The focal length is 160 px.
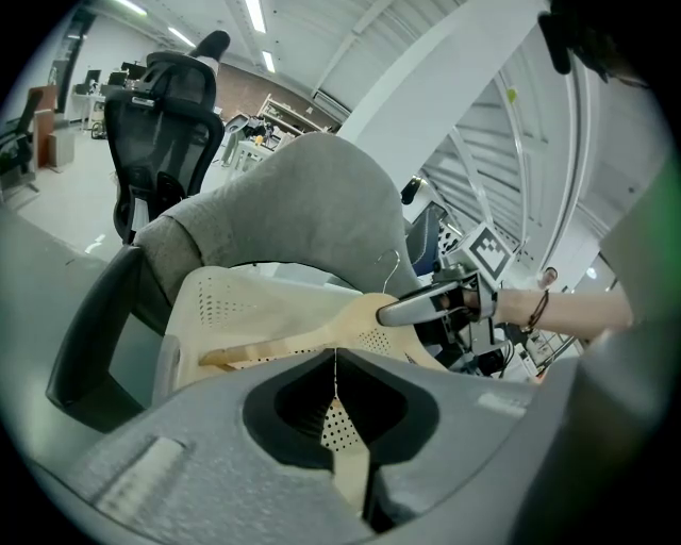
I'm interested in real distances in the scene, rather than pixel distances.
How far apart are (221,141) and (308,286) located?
0.545 metres

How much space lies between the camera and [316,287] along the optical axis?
240 millimetres

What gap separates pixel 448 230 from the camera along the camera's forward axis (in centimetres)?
522.3

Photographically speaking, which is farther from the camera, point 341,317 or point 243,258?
point 243,258

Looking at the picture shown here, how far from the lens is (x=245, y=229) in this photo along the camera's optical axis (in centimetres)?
20.8

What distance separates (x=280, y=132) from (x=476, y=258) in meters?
5.674

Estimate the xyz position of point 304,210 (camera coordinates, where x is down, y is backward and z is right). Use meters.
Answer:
(-0.110, -0.279, -0.059)

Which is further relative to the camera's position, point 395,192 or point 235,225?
point 395,192

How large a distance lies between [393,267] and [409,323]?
21.1cm

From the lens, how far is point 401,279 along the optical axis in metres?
0.364

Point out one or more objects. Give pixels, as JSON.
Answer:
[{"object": "hanger", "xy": [310, 340]}, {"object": "container", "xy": [225, 310]}]

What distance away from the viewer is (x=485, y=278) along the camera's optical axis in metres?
0.143

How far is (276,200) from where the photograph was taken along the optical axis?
0.228 m

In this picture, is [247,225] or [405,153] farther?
[405,153]

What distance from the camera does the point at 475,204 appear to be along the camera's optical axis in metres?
0.820

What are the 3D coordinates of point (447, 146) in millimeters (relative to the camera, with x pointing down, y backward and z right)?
(-551, -523, 489)

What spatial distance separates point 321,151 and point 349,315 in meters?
0.267

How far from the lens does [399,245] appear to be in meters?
0.357
